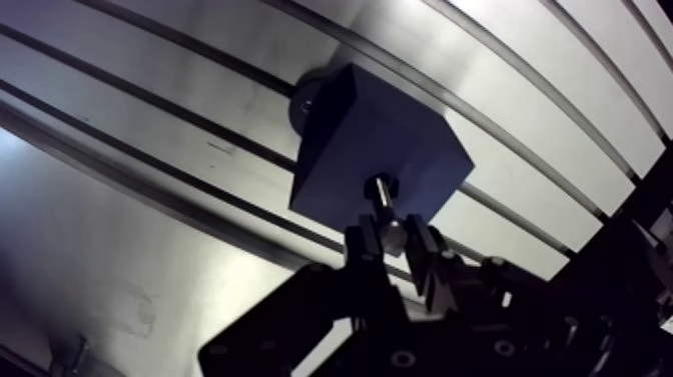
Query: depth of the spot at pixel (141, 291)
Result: Maybe 34.2 cm.
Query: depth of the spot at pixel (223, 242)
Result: Maybe 30.2 cm.
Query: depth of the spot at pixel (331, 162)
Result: Maybe 19.4 cm.
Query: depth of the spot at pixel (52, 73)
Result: Maybe 23.6 cm.
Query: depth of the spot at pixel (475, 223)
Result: Maybe 30.0 cm.
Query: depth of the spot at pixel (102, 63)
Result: Maybe 23.4 cm.
